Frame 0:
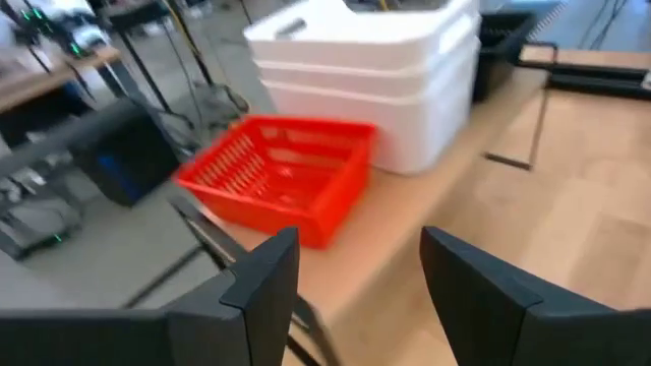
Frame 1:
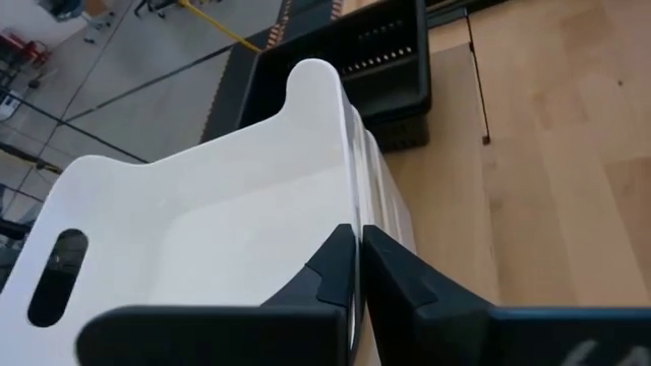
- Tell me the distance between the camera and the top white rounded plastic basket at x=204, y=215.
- 236 mm
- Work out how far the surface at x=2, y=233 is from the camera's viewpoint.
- 2470 mm
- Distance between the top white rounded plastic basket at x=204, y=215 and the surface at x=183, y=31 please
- 4007 mm
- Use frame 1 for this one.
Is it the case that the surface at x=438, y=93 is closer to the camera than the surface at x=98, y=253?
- no
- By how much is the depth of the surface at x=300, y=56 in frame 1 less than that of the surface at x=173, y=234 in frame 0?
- 1679 mm
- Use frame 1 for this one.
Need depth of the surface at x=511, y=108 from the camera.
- 393 mm
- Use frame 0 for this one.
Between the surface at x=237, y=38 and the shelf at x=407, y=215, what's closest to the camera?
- the shelf at x=407, y=215
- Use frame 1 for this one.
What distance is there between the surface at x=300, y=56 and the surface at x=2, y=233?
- 3296 mm
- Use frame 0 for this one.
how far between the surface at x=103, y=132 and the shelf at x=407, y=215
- 2428 mm
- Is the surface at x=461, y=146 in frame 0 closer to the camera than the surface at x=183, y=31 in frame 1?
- yes
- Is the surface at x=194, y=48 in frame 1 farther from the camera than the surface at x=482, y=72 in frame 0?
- yes
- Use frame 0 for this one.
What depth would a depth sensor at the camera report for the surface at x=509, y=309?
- 61 mm
